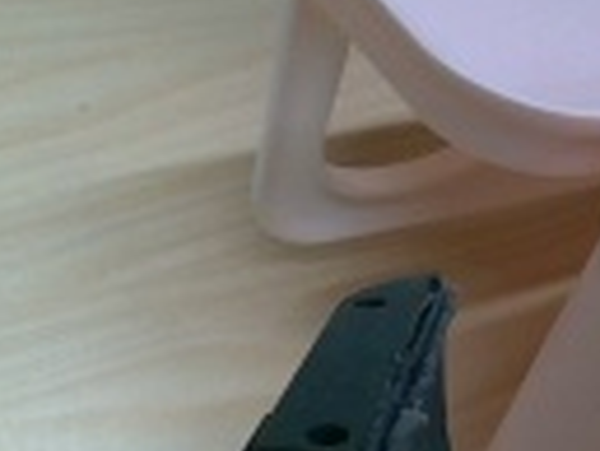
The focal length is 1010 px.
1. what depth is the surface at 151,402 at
Looks like 25.2 cm.
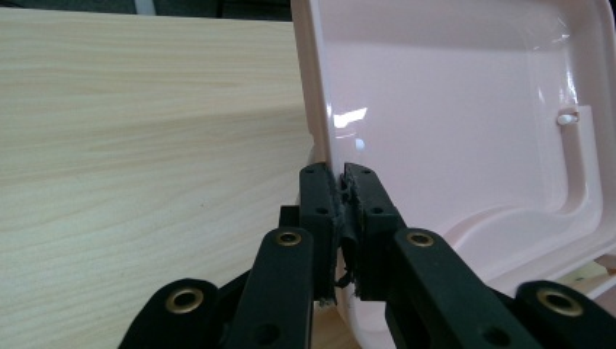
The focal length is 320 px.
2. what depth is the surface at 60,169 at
Looks like 23.1 cm.
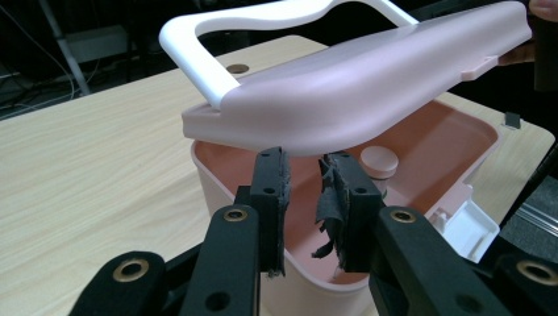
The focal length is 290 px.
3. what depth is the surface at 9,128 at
Looks like 43.7 cm.
